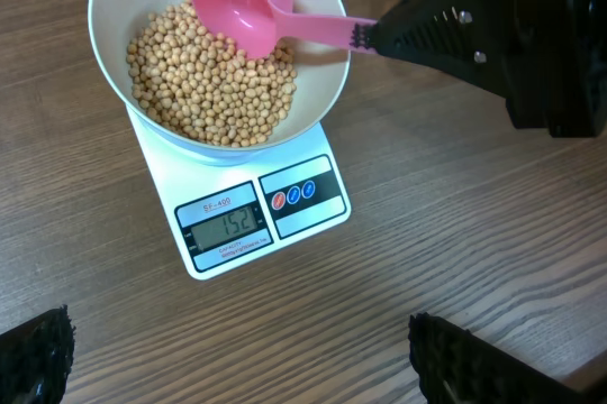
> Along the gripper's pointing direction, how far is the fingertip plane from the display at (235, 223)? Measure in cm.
about 19.0 cm
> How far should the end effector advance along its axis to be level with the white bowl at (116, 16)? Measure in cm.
about 20.3 cm
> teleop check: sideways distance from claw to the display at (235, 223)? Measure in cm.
left 1.2 cm
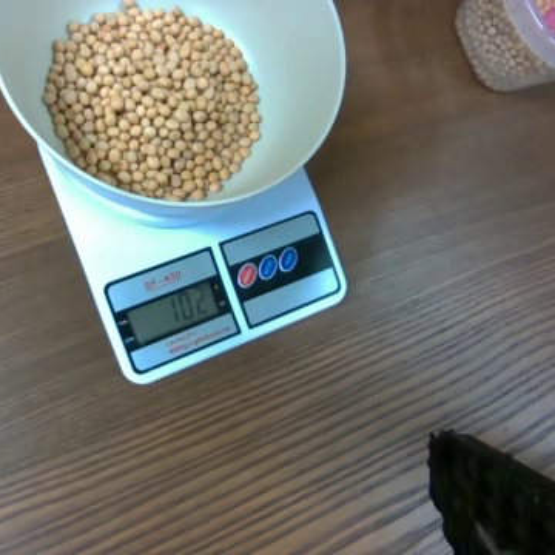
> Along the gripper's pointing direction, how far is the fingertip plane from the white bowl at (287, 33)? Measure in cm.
about 23.8 cm
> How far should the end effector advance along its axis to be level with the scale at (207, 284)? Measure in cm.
about 19.7 cm
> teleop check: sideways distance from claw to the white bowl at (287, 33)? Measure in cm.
right 4.2 cm
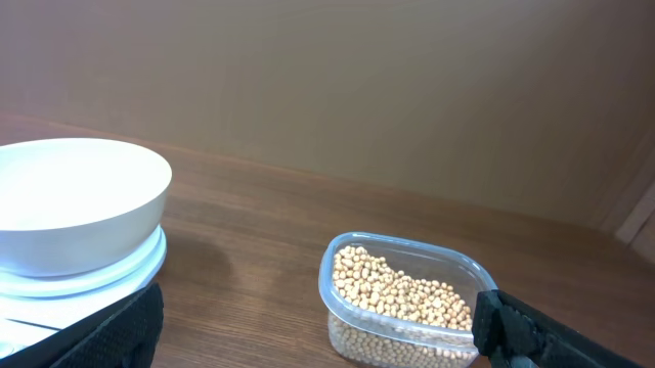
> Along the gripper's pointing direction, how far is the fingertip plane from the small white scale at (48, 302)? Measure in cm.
about 12.6 cm
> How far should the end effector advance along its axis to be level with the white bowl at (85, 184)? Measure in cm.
about 25.1 cm
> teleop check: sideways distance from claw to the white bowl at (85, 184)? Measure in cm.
left 26.1 cm
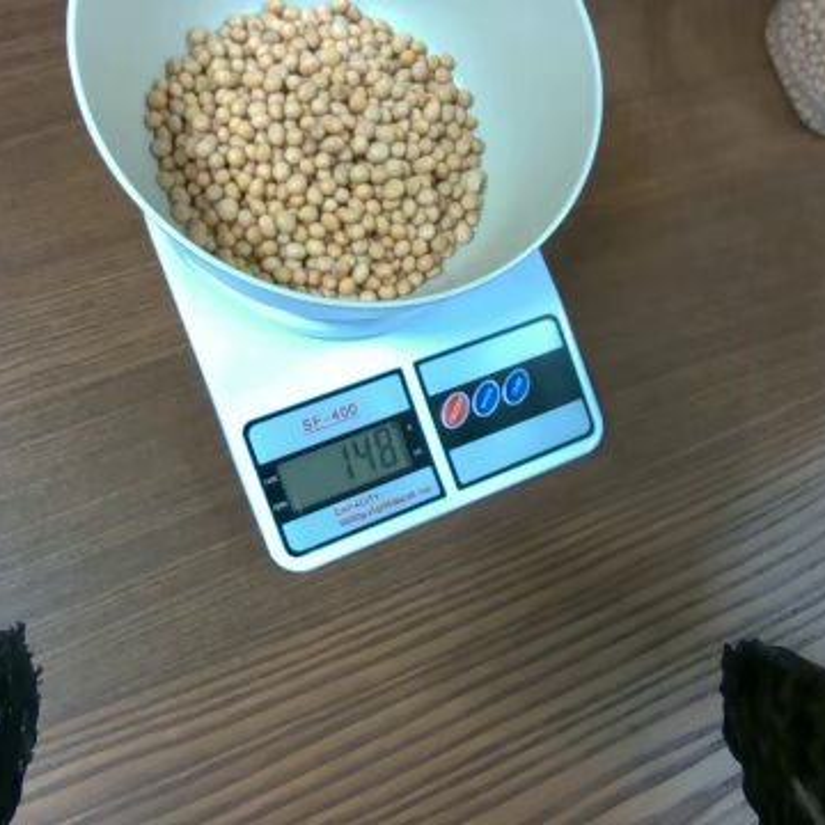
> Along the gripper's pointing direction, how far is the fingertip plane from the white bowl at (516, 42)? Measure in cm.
about 24.2 cm
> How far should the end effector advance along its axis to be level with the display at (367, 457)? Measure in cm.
about 19.0 cm
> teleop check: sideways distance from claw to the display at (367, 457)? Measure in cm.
left 1.2 cm
